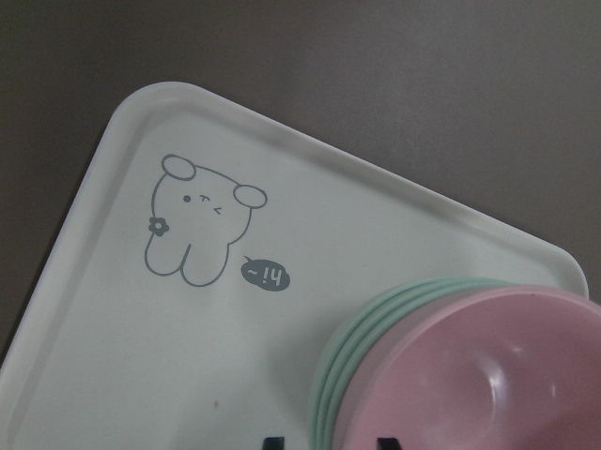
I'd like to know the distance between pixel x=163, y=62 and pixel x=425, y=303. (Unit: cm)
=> 18.7
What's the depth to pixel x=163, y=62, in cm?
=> 23.9
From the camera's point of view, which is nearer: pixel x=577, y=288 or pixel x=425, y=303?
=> pixel x=425, y=303
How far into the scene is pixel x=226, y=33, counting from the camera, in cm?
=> 24.8
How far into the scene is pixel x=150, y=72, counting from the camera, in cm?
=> 23.7
